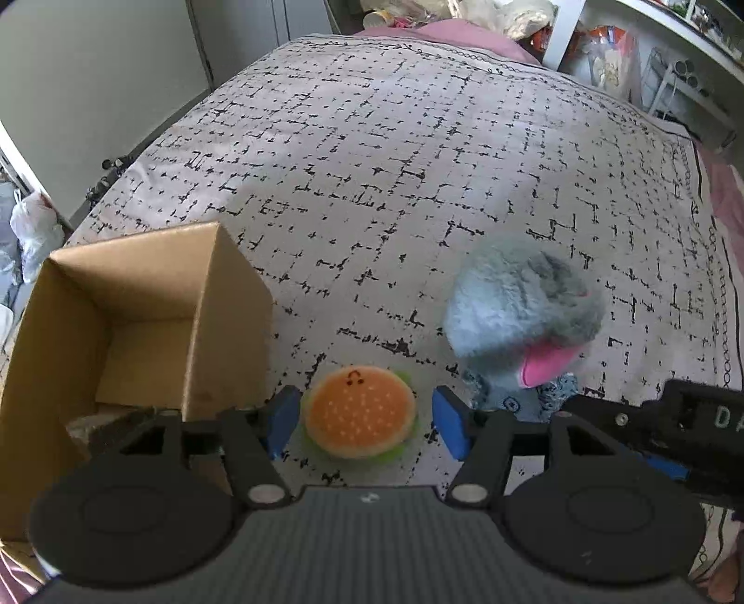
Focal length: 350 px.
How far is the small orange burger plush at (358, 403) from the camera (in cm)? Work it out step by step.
True span ≈ 4.7 cm
Endpoints: (358, 365), (358, 459)
Apparent span = 459 - 365 = 94 px
Distance = focal length * true span / apparent span = 350 * 4.7 / 94 = 17.5 cm
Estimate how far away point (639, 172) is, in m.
0.286
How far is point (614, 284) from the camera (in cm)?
21.6
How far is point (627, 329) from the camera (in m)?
0.199
